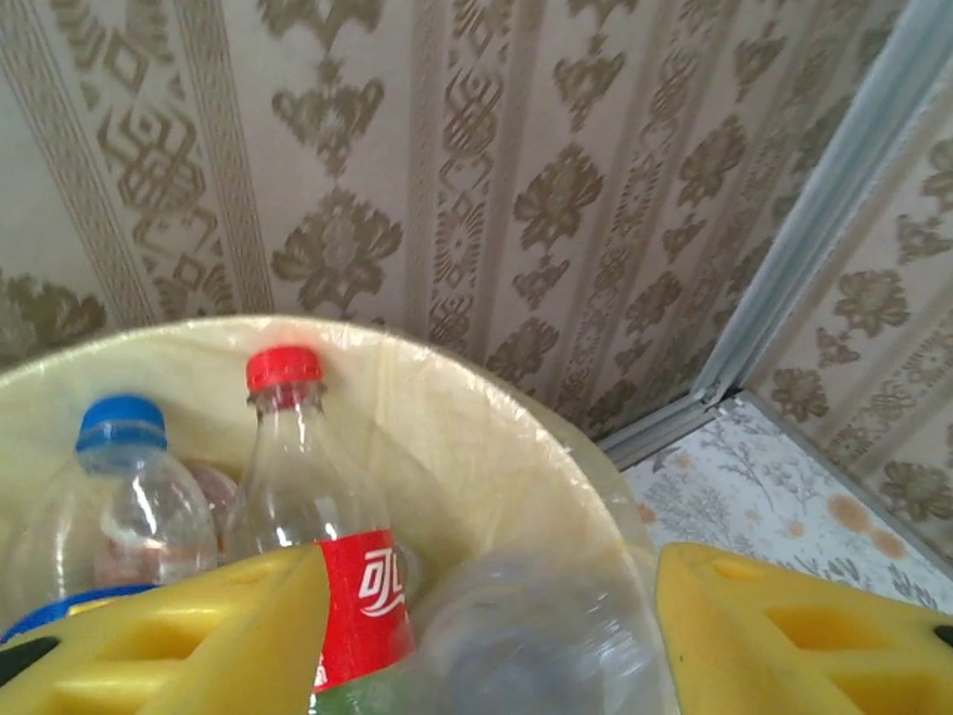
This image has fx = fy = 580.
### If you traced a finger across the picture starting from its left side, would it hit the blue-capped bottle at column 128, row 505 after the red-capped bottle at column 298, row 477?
No

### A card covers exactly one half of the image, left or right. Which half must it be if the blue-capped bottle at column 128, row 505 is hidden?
Left

